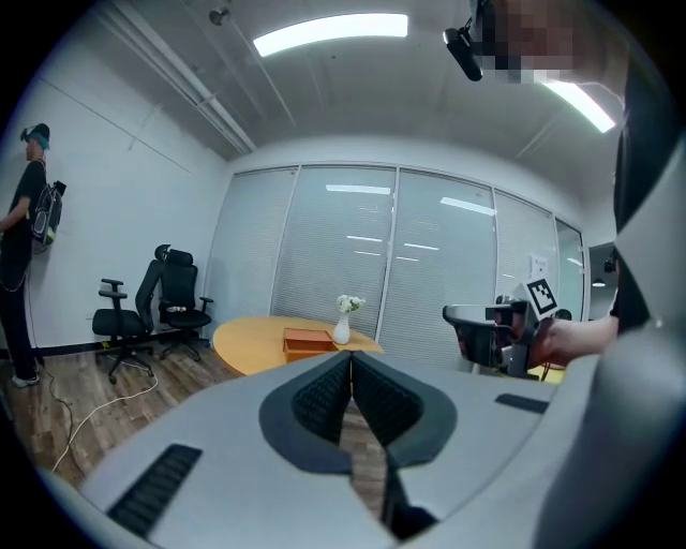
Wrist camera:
From the lens, the spot at pixel <421, 204> is about 1.43m away.
Measured in 3D, the distance from the spot at pixel <467, 204> to the spot at pixel <448, 257> is 0.65m.
Between the spot at pixel <384, 135> and the spot at pixel <449, 351>, the one that lies farther from the camera is the spot at pixel <384, 135>.
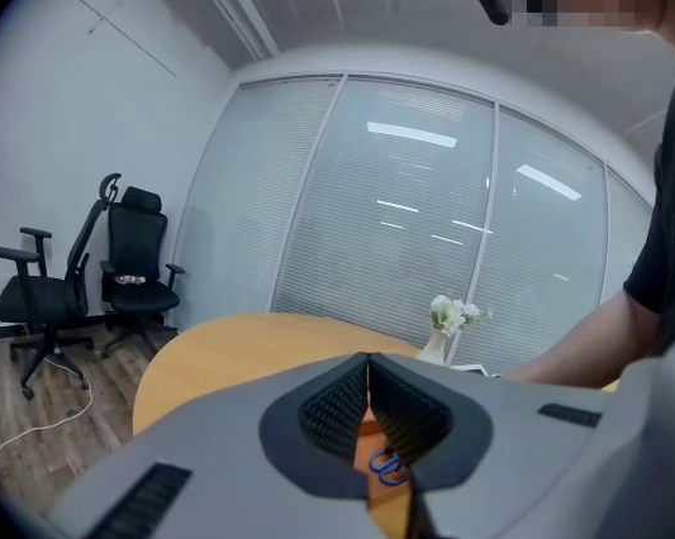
From the lens, the spot at pixel <319, 287> is about 1.10m away.
Measured in 3D, the distance from the spot at pixel <531, 210> to the spot at pixel <208, 347> is 1.63m.
